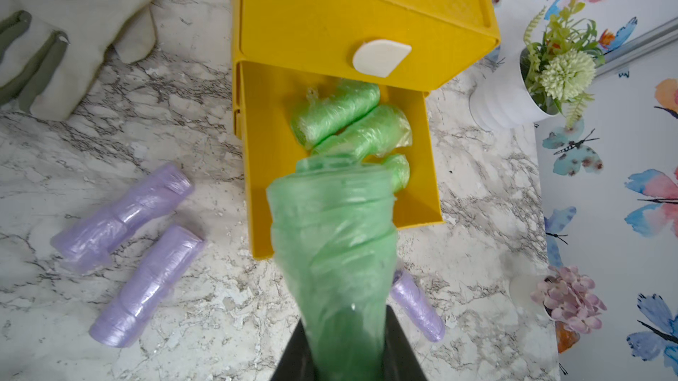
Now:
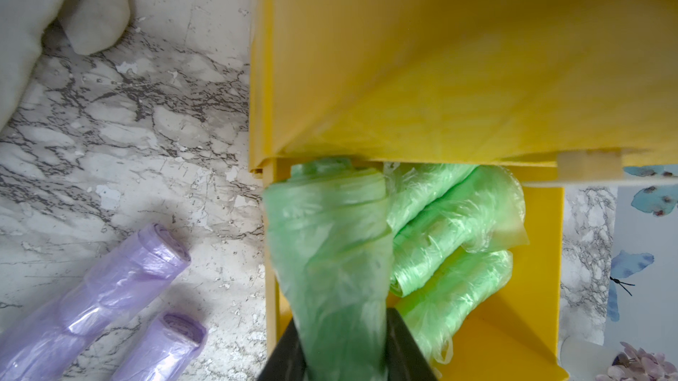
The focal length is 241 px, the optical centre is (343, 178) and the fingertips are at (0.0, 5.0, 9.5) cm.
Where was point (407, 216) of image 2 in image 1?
[330, 128]
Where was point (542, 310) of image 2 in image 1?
[428, 190]
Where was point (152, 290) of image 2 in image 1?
[171, 200]
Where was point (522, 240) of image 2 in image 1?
[406, 141]
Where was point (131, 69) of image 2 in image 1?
[155, 72]
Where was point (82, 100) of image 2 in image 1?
[124, 90]
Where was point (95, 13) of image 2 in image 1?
[135, 39]
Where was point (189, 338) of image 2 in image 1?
[196, 237]
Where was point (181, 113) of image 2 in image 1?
[187, 98]
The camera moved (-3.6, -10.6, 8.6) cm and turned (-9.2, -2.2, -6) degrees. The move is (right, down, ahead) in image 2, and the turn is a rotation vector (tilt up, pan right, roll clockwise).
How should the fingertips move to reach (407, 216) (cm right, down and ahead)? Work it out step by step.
Same point in image 1: (330, 128)
Lens distortion: small
Corrected for the turn = (330, 128) rotated by (9.2, 2.2, 6) degrees = (347, 85)
Shift in y = 85 - 216 = -131 px
Pixels from centre = 85 - 178 = -93 px
Depth = (focal length × move down - pixels from centre × move ahead) / shift = (241 × (-10.6) - (-93) × 8.6) / (-131) = (-2554.6 - (-799.8)) / (-131) = -1754.8 / (-131) = 13.4 cm
Right of the camera = (x - centre x) × depth / focal length = (407 - 343) × 13.4 / 241 = 3.6 cm
Down from the camera = (y - centre y) × depth / focal length = (216 - 178) × 13.4 / 241 = 2.1 cm
From the fingertips = (right, down, depth) - fingertips = (3.6, 2.1, 13.4) - (0.0, 5.0, 9.5) = (3.6, -2.9, 3.9) cm
Would the fingertips close on that exact spot? no
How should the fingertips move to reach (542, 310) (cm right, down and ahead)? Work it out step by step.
Same point in image 1: (428, 190)
Lens distortion: small
Corrected for the turn = (428, 190) rotated by (9.2, 2.2, 6) degrees = (439, 161)
Shift in y = 161 - 310 = -149 px
Pixels from centre = 161 - 178 = -17 px
Depth = (focal length × move down - pixels from centre × move ahead) / shift = (241 × (-10.6) - (-17) × 8.6) / (-149) = (-2554.6 - (-146.2)) / (-149) = -2408.4 / (-149) = 16.2 cm
Right of the camera ≈ 13.4 cm
Down from the camera ≈ 8.4 cm
From the fingertips = (right, down, depth) - fingertips = (13.4, 8.4, 16.2) - (0.0, 5.0, 9.5) = (13.4, 3.4, 6.7) cm
Would the fingertips close on that exact spot? no
